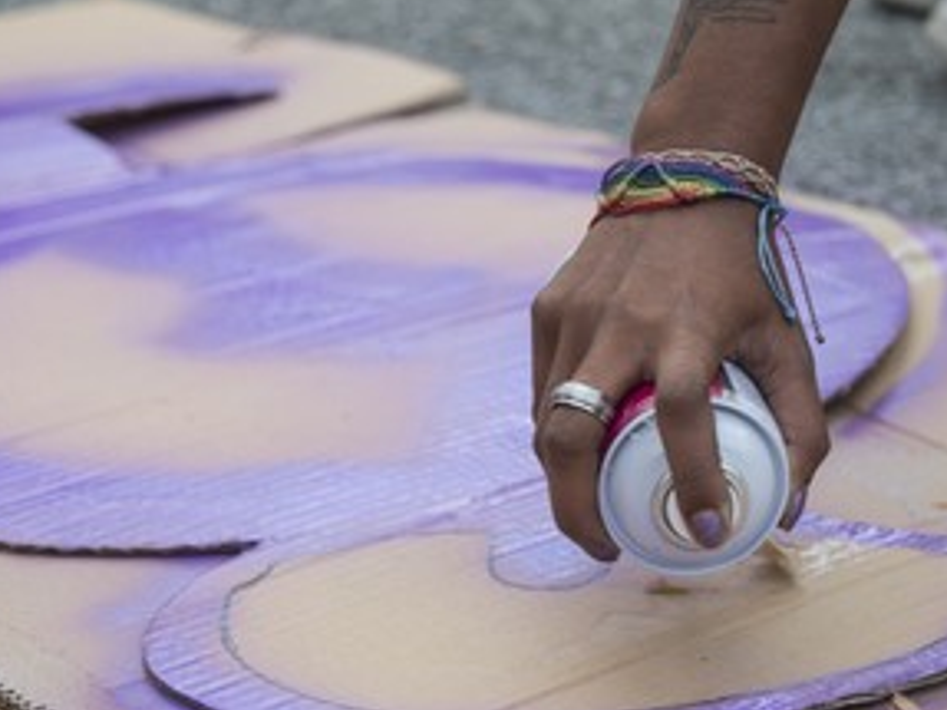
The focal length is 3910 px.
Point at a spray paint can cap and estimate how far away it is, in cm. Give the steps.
Pixel: (658, 500)
Edges: (608, 533), (777, 430)
Apparent span = √((777 - 608)² + (533 - 430)²) = 198 px
Physical span ≈ 7.1 cm
Distance from the camera = focal length · physical span / apparent span = 3910 · 7.1 / 198 = 140.2 cm
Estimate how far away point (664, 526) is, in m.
1.43
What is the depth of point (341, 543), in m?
1.55
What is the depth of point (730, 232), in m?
1.43
